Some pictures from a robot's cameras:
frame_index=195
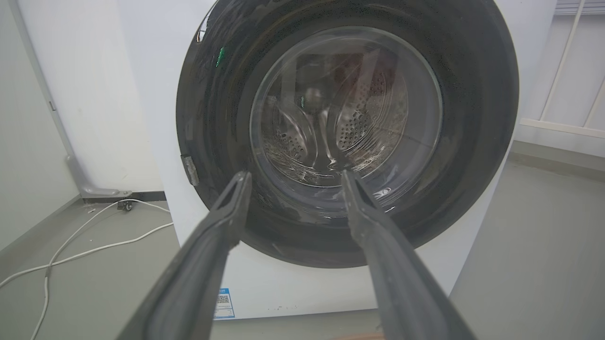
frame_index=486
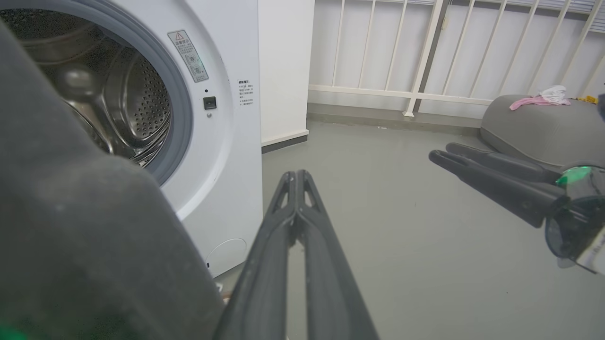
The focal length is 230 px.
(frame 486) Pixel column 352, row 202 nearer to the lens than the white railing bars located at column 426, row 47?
yes
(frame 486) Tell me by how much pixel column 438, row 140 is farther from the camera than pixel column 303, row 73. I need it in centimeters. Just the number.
29
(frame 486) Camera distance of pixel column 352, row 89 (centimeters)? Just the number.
181
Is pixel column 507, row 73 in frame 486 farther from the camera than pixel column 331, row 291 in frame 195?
yes
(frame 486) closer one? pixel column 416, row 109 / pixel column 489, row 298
pixel column 489, row 298
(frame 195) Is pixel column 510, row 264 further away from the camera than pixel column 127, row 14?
yes
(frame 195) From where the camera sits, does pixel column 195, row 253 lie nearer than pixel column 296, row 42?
yes
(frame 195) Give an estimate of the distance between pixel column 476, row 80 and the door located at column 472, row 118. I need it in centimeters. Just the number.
5
